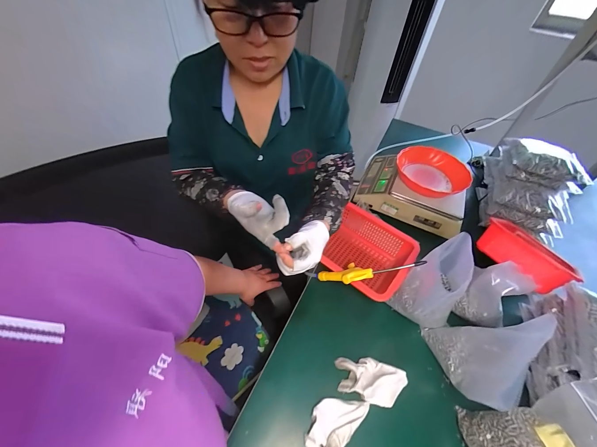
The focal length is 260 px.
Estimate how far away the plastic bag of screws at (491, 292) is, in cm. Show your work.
Opposite edges: (514, 263), (465, 319)
True span ≈ 15.9 cm
Span in pixels = √((514 − 465)² + (319 − 263)²) = 74 px
Depth = focal length × true span / span in pixels = 260 × 15.9 / 74 = 55.9 cm
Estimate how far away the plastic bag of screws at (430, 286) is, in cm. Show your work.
Opposite edges: (469, 235), (407, 318)
True span ≈ 22.8 cm
Span in pixels = √((469 − 407)² + (318 − 235)²) = 104 px
Depth = focal length × true span / span in pixels = 260 × 22.8 / 104 = 57.0 cm
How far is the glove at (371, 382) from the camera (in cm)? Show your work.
Opposite edges: (334, 360), (404, 387)
True span ≈ 14.7 cm
Span in pixels = √((404 − 334)² + (387 − 360)²) = 75 px
Depth = focal length × true span / span in pixels = 260 × 14.7 / 75 = 51.0 cm
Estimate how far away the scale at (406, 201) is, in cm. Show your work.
Opposite edges: (365, 170), (464, 209)
True span ≈ 35.5 cm
Span in pixels = √((464 − 365)² + (209 − 170)²) = 106 px
Depth = focal length × true span / span in pixels = 260 × 35.5 / 106 = 87.1 cm
